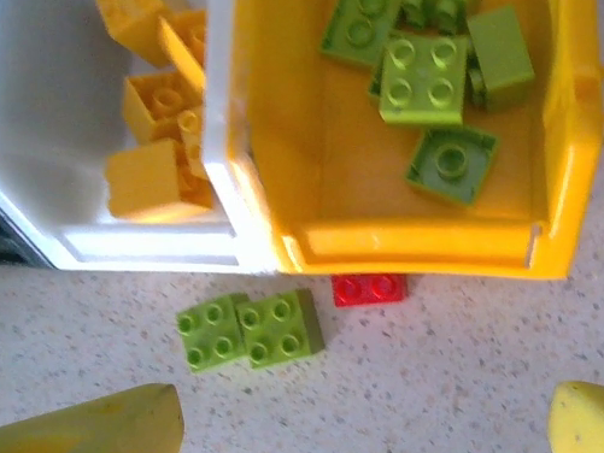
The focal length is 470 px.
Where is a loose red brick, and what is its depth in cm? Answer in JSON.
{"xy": [370, 288], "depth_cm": 20.5}
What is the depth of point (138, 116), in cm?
23.5
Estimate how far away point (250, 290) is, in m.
0.244
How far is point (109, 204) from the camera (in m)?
0.228
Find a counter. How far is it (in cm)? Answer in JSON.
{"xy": [452, 396], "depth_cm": 21.5}
